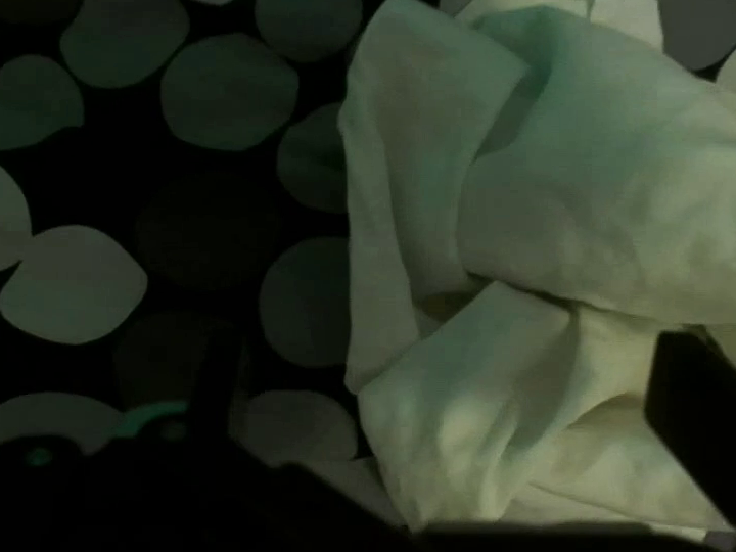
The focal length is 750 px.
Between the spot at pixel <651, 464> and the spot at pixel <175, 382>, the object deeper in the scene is the spot at pixel <175, 382>.
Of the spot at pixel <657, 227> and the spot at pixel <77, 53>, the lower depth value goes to the spot at pixel <657, 227>.
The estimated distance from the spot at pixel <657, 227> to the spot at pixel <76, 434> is 21 centimetres.
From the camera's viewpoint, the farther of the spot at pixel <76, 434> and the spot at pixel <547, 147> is the spot at pixel <76, 434>.
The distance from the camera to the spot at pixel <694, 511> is 23 centimetres.
